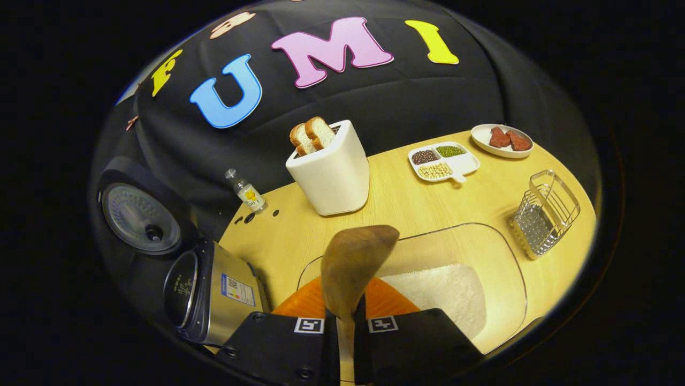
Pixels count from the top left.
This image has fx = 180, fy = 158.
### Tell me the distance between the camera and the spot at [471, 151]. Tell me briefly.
The depth is 37.3 cm.

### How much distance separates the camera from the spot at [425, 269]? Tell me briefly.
Depth: 21.4 cm.

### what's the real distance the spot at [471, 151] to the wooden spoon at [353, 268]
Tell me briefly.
Estimated: 50.0 cm.

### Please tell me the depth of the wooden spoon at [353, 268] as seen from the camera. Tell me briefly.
Roughly 8.0 cm.

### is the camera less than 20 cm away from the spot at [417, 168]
No.

